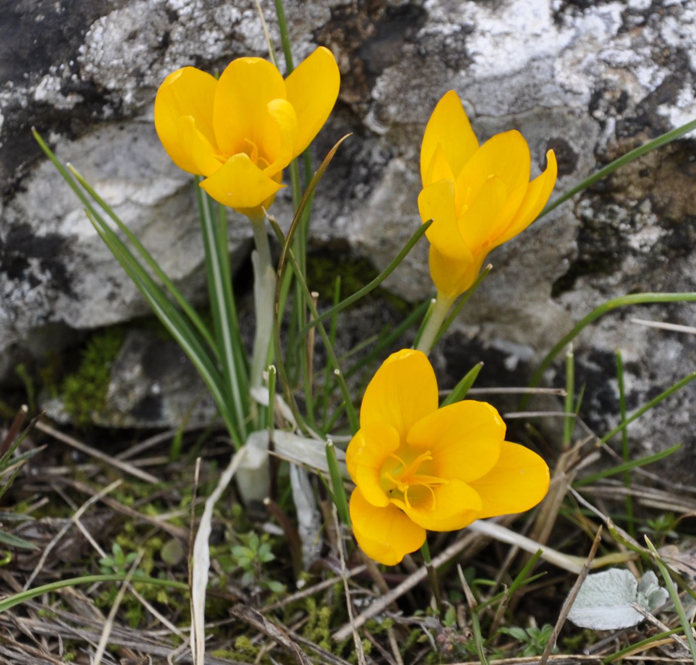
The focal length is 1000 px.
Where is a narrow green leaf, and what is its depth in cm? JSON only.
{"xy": [299, 276], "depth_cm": 24.9}
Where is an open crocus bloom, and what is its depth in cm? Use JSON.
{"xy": [429, 462], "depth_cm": 25.0}
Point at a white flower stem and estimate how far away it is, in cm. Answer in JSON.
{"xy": [262, 299], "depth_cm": 27.3}
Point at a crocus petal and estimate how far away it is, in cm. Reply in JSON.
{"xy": [313, 93], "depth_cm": 24.1}
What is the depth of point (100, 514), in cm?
30.1
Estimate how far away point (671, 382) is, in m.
0.30
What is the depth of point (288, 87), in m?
0.25
